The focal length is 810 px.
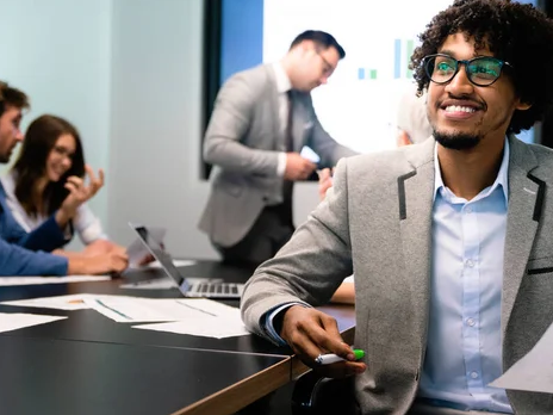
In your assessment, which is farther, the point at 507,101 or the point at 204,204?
the point at 204,204

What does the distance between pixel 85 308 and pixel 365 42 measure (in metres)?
2.97

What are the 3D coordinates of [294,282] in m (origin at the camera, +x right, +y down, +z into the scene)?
(0.04, 0.16, 1.71)

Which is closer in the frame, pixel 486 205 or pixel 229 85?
pixel 486 205

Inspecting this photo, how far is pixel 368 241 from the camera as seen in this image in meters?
1.64

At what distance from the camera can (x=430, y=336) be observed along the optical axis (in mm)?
1623

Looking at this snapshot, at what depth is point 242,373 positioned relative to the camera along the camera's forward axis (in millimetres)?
1285

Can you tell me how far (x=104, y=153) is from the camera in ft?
17.1

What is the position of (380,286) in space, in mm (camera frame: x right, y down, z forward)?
(208, 158, 1609)

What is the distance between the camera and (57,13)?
17.0ft

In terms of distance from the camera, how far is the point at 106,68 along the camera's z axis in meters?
5.17

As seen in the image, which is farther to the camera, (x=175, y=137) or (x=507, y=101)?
(x=175, y=137)

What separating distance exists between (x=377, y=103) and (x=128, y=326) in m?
3.04

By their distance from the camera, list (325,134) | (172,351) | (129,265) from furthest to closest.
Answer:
(325,134)
(129,265)
(172,351)

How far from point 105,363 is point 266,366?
266mm

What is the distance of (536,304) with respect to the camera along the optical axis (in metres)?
1.54

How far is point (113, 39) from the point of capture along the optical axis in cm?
514

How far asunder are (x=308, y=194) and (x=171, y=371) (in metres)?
3.37

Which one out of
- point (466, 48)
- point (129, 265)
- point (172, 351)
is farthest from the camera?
point (129, 265)

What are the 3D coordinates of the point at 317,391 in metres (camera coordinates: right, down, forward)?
(0.08, 0.34, 1.48)

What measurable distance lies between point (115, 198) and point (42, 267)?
239cm

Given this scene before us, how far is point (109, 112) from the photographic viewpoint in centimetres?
518

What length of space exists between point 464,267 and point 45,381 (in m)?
0.85
